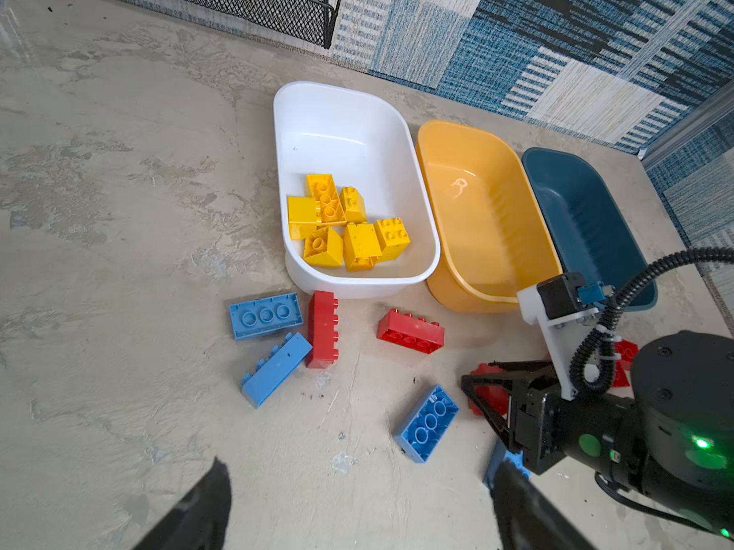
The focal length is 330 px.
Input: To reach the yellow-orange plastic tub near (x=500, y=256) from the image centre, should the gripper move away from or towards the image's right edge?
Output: towards
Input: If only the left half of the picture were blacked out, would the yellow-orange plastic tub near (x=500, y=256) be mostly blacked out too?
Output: no
